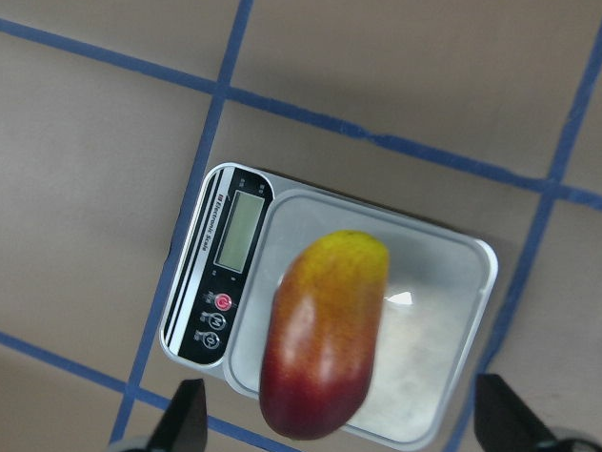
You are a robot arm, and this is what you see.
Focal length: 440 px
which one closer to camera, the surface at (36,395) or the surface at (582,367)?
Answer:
The surface at (582,367)
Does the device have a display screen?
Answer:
Yes, it has a small rectangular display.
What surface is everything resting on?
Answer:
Everything is on a beige or greyish surface with a grid of blue lines.
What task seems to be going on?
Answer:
A reddish, oblong fruit-like object seems to be being placed on or picked up from an electronic scale.
